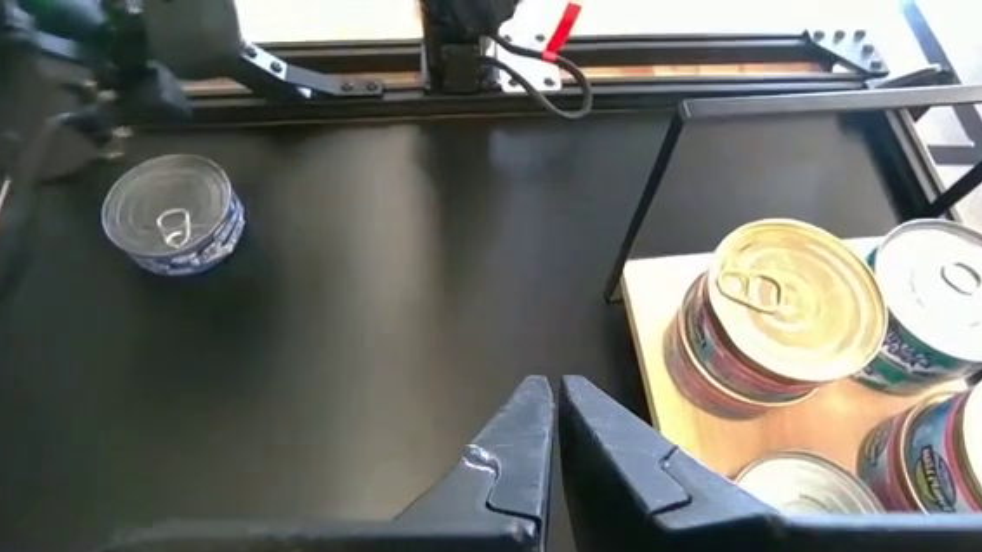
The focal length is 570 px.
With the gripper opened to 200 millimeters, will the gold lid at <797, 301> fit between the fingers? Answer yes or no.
Yes.
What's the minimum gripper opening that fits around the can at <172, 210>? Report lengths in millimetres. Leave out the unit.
82
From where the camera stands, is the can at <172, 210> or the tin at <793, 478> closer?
tin
